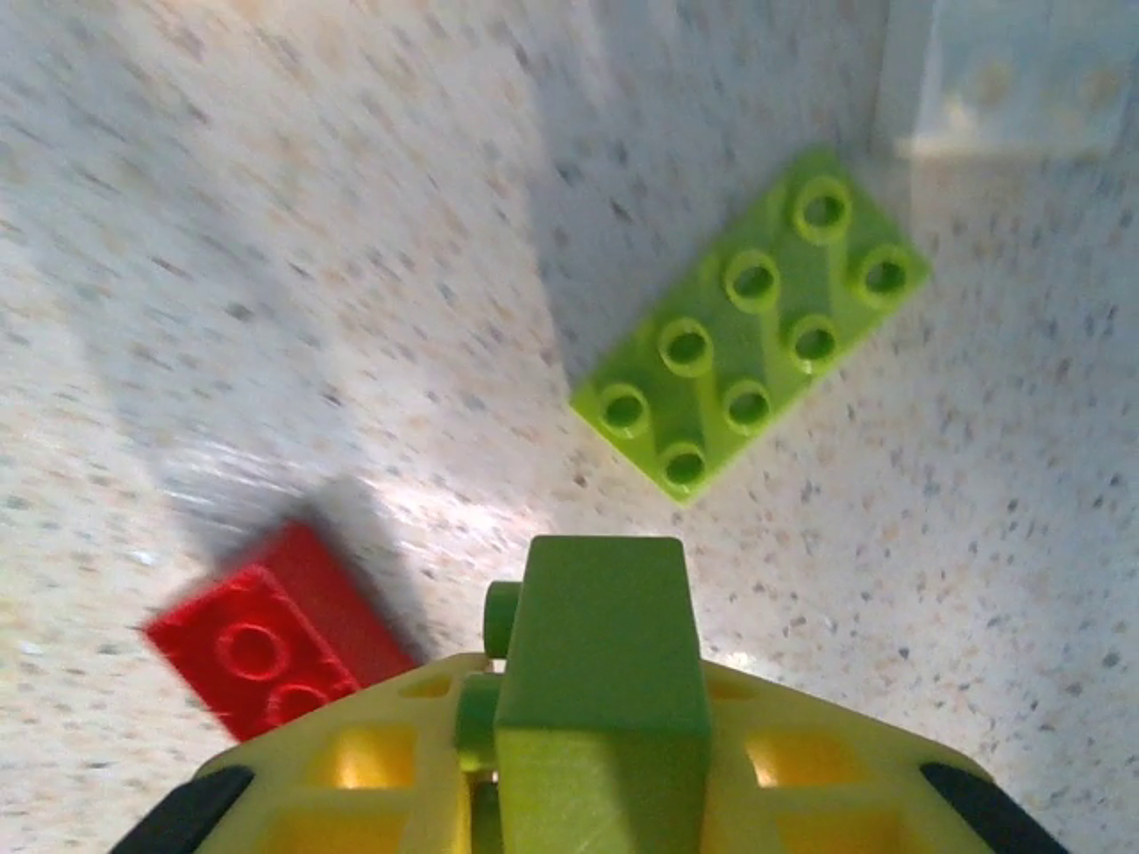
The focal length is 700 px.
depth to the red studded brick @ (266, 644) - 13.8 cm
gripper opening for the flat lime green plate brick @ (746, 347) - 3.1 cm
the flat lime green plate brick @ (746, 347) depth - 12.7 cm
